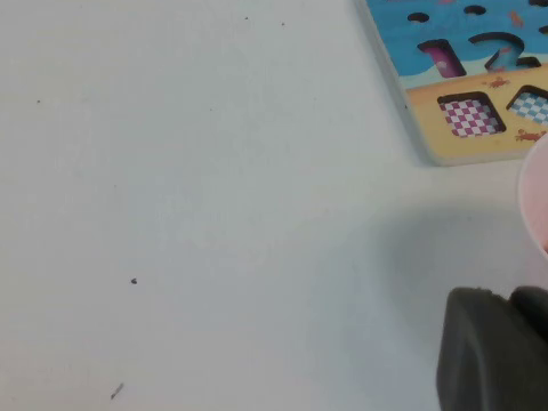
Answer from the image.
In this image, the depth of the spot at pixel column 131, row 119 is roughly 375 mm.
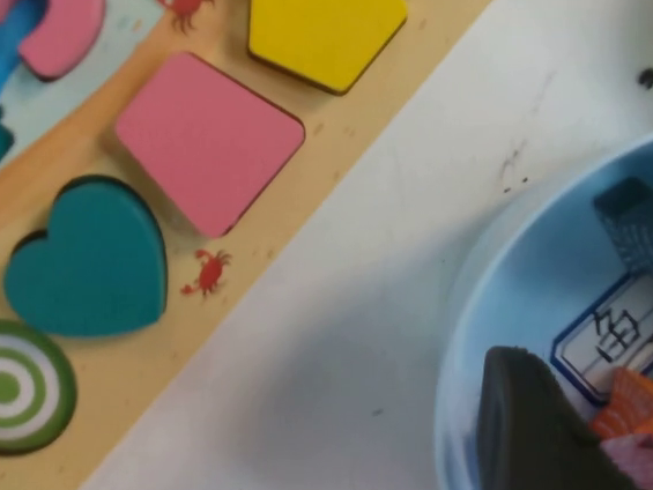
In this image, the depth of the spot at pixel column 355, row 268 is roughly 175 mm.
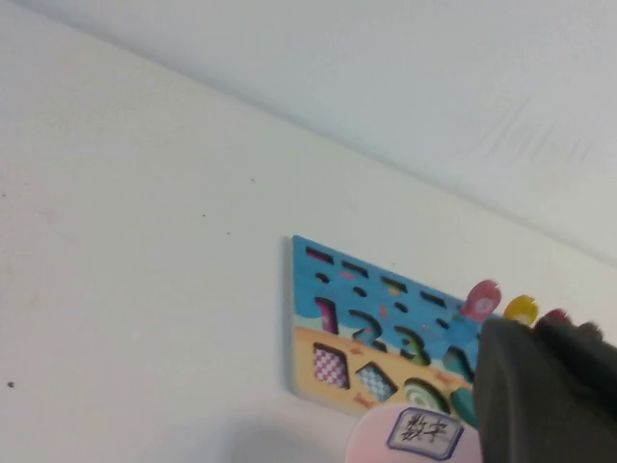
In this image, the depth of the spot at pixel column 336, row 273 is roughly 480 mm.
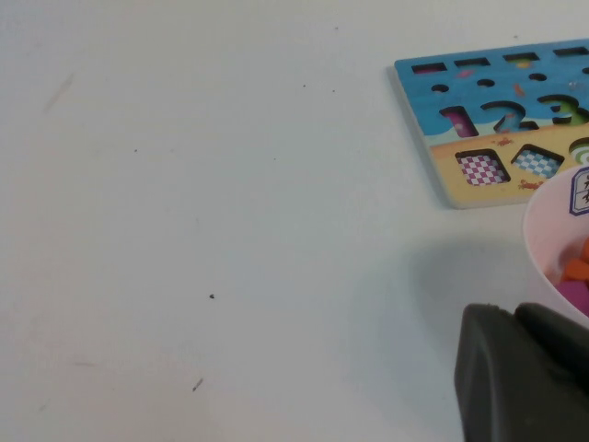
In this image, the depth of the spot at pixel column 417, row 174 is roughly 354 mm.
